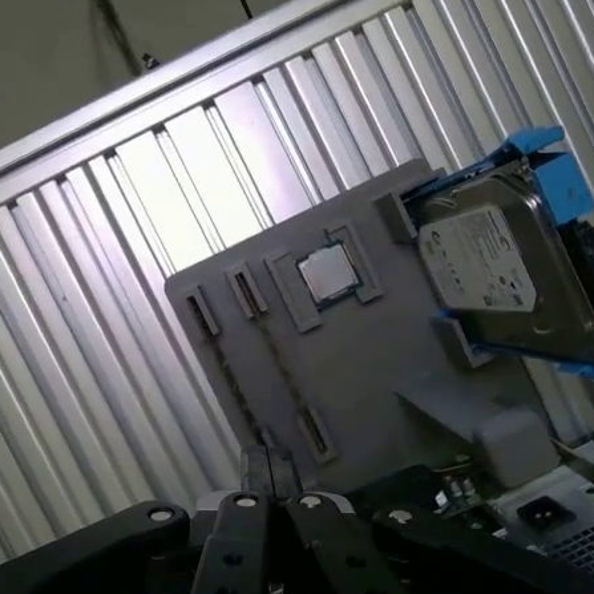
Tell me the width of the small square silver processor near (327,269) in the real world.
3.3cm.
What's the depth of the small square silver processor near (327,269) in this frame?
35.7cm.
